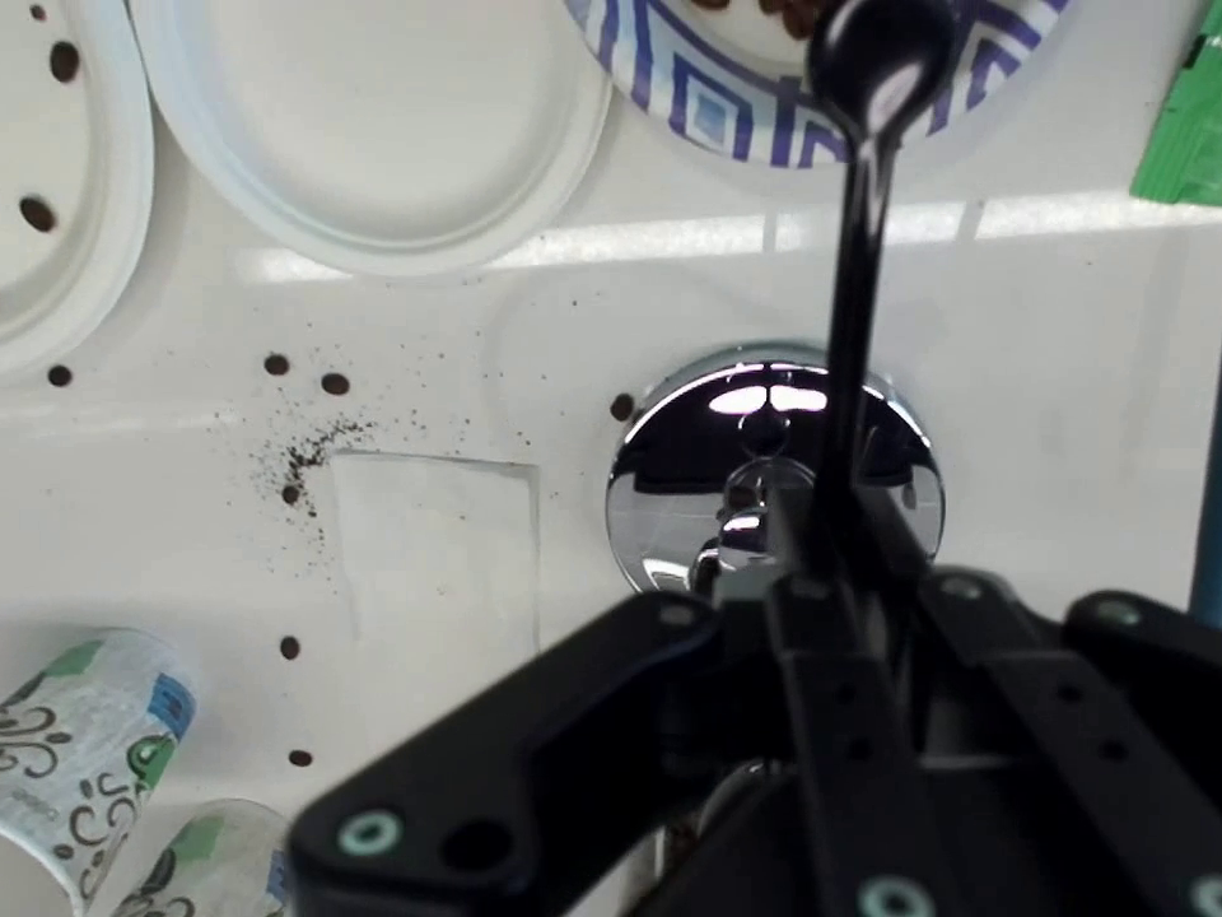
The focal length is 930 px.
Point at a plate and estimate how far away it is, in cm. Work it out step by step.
Pixel: (387, 122)
Edges: (177, 138), (597, 138)
Apparent span = 597 - 177 = 420 px
True span ≈ 13.8 cm
Depth = focal length · true span / apparent span = 930 · 13.8 / 420 = 30.6 cm
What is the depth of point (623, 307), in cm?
33.5
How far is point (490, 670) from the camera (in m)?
0.414
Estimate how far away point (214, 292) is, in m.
0.344
